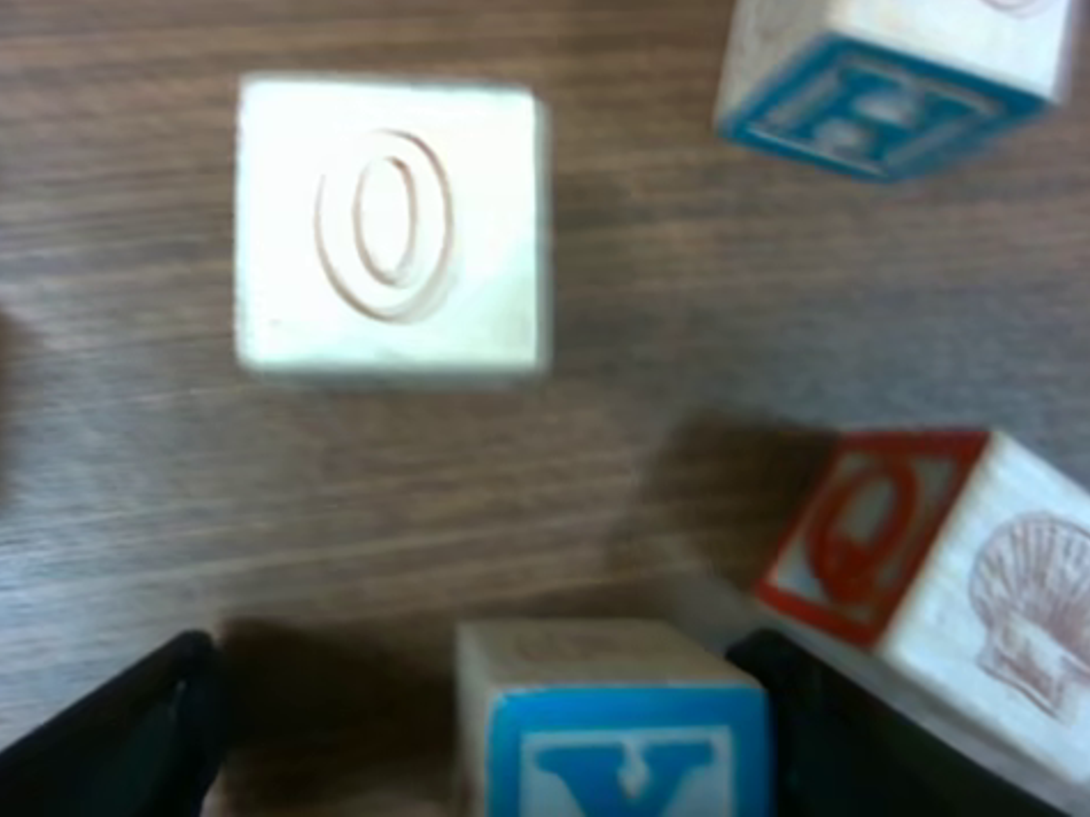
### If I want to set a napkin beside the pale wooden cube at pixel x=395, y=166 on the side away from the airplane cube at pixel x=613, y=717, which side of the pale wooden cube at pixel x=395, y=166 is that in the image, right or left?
Left.

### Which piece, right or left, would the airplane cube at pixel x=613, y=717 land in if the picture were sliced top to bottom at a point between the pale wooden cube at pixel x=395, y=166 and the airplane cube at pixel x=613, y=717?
Right.

